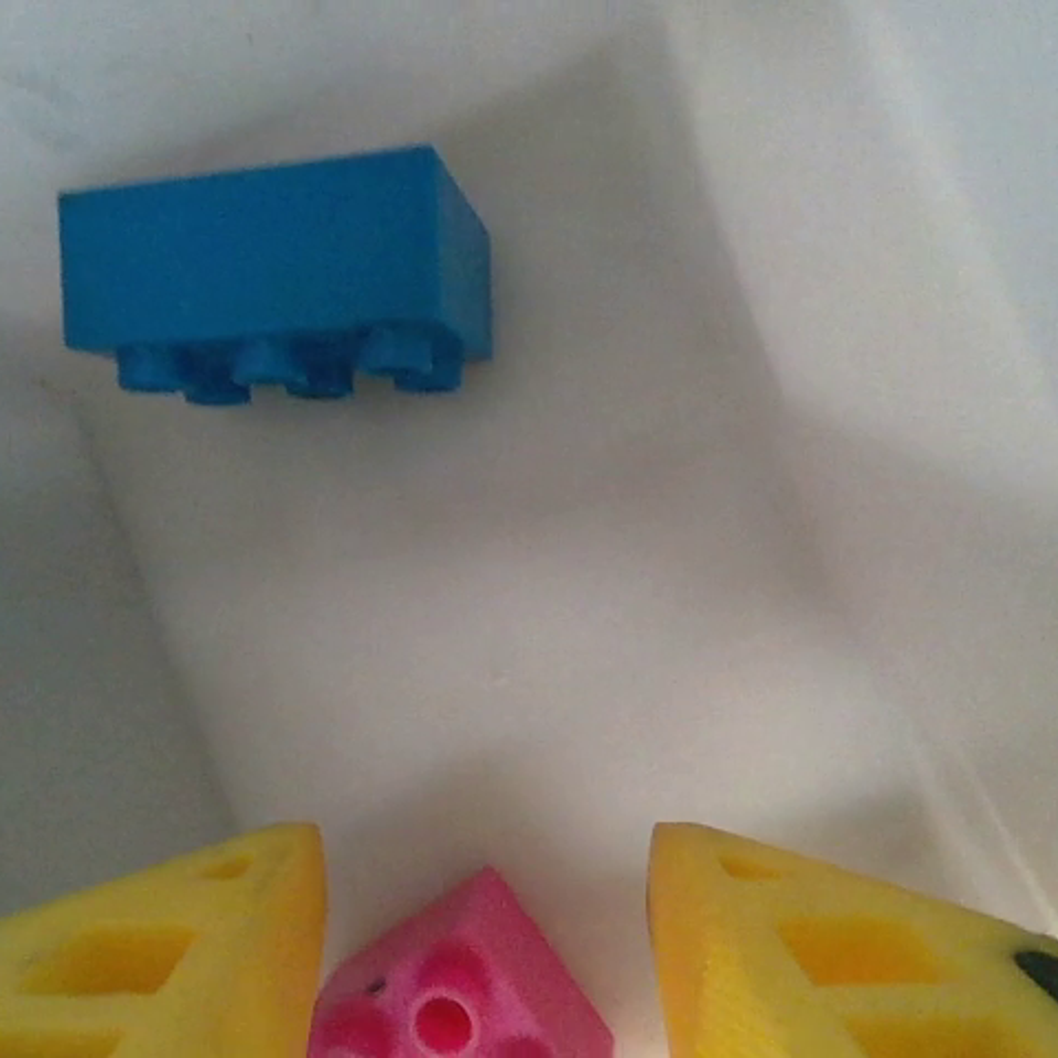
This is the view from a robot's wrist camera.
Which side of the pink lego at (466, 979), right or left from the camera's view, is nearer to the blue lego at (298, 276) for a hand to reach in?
left
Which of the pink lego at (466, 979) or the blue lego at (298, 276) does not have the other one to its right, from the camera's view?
the pink lego
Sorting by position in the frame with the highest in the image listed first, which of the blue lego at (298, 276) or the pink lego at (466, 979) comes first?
the blue lego
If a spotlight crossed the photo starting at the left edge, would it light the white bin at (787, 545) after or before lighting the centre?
after
